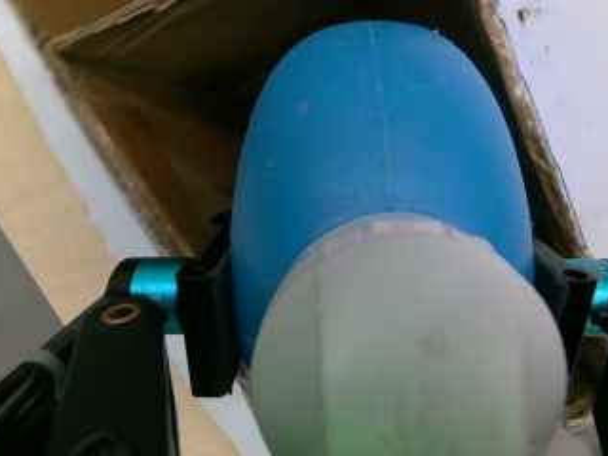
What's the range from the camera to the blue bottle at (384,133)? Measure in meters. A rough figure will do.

About 0.08 m.

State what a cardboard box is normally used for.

It is normally used for storing or carrying things.

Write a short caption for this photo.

Gripper holding a bottle over a box

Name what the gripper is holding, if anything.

A blue bottle with a whitish cap

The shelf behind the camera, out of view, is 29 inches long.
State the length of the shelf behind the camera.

The shelf is 29 inches long.

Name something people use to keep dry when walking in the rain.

An umbrella

